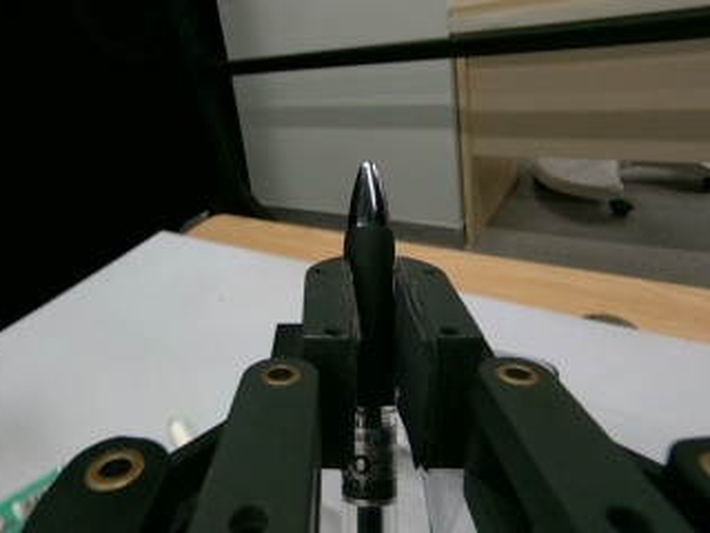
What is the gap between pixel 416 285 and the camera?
92mm

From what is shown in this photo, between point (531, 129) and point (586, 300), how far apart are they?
1.053 meters

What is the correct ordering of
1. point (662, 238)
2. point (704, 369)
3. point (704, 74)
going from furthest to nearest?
1. point (662, 238)
2. point (704, 74)
3. point (704, 369)

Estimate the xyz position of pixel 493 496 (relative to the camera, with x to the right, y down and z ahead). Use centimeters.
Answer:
(2.0, 3.3, 6.9)

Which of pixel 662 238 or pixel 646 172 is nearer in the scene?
pixel 662 238

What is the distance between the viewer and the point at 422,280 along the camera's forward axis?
0.094m

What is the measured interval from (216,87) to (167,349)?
1.207 metres

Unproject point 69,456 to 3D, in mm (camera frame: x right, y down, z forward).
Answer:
(-213, 142, 347)

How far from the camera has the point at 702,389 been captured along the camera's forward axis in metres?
0.320

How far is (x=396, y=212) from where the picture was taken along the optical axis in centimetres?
171.0

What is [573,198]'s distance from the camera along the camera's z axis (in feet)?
5.949

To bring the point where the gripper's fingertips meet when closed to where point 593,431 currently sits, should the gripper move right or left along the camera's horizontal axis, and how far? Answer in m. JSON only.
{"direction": "right", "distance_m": 0.026}

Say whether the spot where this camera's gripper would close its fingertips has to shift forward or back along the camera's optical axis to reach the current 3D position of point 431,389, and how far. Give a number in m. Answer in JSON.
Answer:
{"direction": "back", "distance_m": 0.037}

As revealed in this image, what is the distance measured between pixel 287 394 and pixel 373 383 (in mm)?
34

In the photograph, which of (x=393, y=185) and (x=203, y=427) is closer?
(x=203, y=427)

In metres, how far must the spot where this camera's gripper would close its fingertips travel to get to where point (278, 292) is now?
0.387

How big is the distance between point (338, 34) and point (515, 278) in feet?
3.973

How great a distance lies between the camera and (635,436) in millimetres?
299

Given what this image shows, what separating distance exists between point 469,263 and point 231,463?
48.5cm

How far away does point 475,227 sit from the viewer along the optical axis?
1650 millimetres

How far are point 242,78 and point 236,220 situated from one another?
121.4cm

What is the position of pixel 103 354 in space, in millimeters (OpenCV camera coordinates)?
(-241, 84, 447)

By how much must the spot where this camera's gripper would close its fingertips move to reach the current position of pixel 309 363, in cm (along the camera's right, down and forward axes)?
(-1.0, 0.8, -3.9)

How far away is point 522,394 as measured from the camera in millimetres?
65

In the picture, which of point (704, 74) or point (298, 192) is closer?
point (704, 74)

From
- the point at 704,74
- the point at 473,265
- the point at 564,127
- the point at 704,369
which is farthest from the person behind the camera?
the point at 564,127

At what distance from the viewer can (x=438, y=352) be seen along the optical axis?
7.4cm
